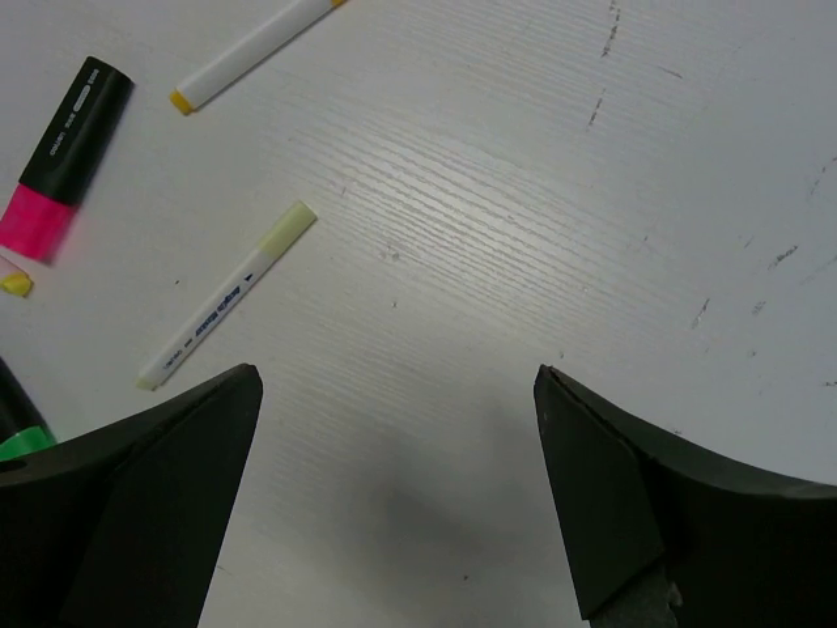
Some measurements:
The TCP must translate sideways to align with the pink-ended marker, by 17.6 centimetres to the left.
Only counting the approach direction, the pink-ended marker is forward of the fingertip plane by 13.0 centimetres.
